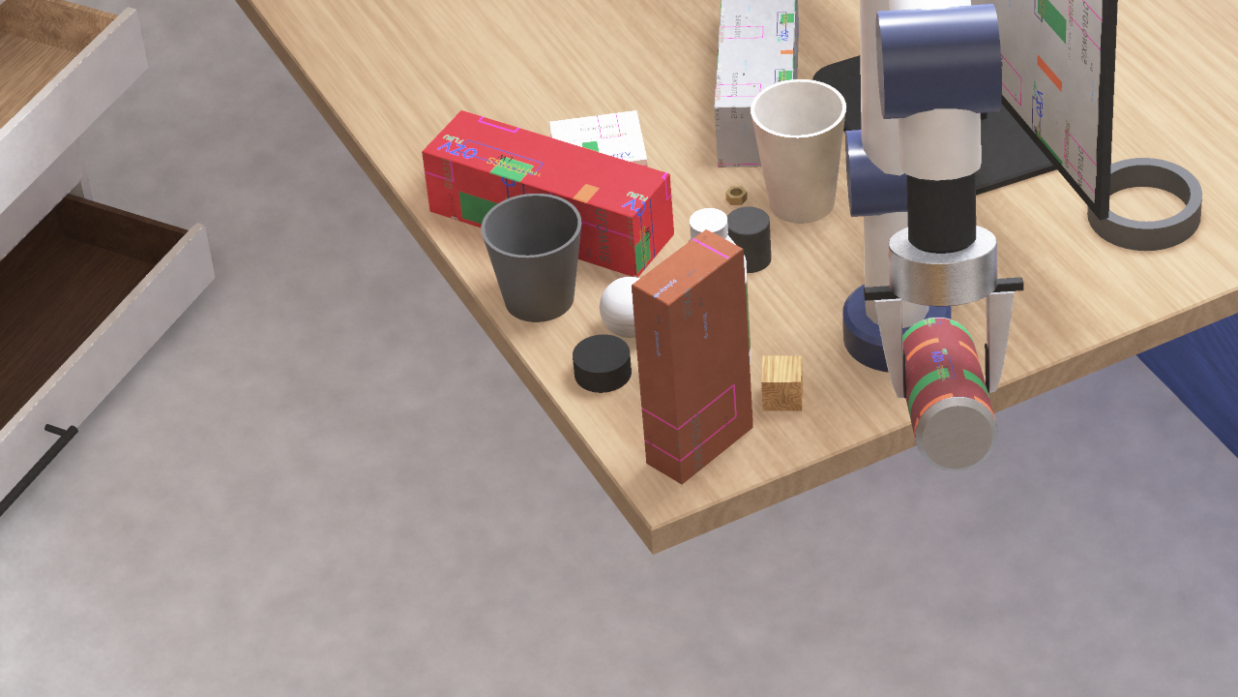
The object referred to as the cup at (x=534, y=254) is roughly 0.1 m long.
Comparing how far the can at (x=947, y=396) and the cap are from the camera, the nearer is the can.
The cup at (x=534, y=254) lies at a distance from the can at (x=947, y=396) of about 0.7 m.
